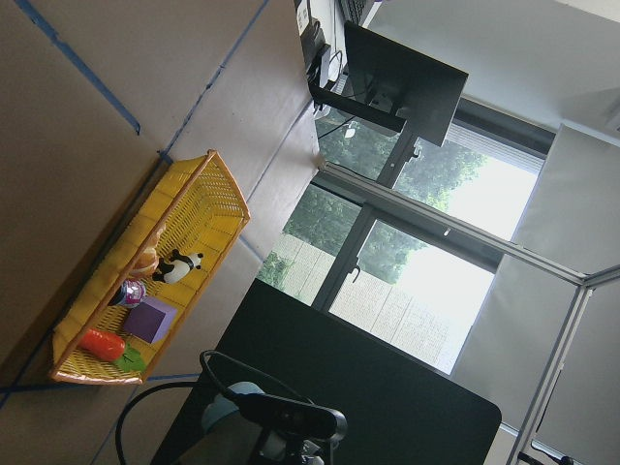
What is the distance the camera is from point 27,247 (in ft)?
1.77

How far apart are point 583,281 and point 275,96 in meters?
1.06

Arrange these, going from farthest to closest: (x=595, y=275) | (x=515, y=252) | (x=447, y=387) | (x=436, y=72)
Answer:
(x=447, y=387), (x=515, y=252), (x=595, y=275), (x=436, y=72)

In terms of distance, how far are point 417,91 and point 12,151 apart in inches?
39.14

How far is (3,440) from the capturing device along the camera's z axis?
66.0 centimetres

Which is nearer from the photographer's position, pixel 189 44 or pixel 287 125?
pixel 189 44

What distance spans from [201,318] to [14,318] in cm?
63.1

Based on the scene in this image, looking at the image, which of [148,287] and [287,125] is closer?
[148,287]

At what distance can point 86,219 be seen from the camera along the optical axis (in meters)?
0.61

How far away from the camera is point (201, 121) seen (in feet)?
2.50

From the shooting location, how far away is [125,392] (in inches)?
38.22

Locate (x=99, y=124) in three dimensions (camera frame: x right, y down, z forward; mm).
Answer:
(-261, -137, 557)

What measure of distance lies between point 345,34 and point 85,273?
2.767ft

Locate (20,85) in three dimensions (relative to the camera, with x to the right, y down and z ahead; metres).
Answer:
(-0.284, -0.147, 0.440)

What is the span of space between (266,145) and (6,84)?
67.0 centimetres

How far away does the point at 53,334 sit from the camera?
0.66m

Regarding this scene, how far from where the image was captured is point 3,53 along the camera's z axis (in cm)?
41.0

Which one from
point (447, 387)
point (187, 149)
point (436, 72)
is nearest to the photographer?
point (187, 149)

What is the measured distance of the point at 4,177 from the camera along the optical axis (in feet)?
1.54

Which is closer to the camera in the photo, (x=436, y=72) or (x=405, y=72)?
(x=436, y=72)

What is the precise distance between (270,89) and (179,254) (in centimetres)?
39.3

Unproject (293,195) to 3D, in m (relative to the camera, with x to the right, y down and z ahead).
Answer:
(-0.056, -0.128, 1.439)

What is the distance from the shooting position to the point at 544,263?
54.22 inches
